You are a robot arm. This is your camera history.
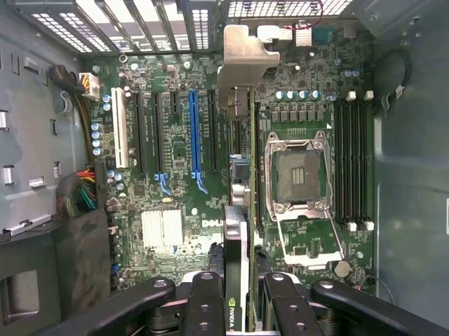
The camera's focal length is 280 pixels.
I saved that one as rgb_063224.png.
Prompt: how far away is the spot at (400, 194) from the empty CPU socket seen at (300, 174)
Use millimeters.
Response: 102 mm

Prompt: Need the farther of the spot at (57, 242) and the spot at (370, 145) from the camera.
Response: The spot at (370, 145)

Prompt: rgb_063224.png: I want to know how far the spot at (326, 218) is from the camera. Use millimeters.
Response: 317 mm

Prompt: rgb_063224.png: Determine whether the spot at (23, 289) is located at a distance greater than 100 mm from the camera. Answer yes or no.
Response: Yes

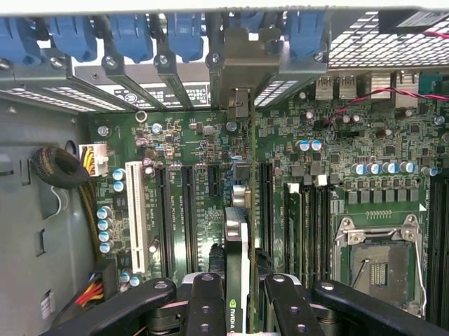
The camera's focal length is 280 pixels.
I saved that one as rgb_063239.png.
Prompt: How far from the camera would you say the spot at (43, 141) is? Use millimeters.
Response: 166 mm

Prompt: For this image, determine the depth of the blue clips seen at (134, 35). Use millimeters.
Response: 92 mm

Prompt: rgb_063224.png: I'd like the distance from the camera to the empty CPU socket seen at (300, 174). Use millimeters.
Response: 317 mm

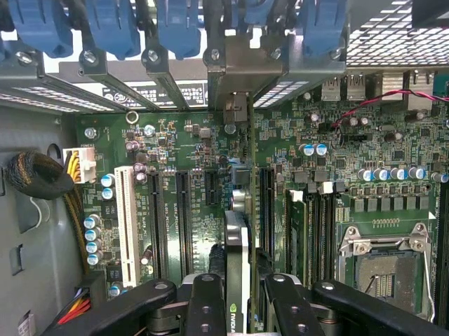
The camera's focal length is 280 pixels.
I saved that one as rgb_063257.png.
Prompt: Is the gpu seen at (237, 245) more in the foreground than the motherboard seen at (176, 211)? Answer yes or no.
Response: Yes

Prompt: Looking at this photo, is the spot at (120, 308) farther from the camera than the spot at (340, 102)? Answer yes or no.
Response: No

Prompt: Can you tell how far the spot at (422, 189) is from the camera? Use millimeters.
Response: 212 mm

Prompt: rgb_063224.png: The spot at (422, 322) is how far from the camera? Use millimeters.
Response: 77 mm

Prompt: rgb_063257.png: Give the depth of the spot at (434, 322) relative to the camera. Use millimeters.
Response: 225 mm

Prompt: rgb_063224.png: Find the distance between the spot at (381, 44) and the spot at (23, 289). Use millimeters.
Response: 387 mm

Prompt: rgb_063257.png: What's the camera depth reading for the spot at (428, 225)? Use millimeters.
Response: 217 mm

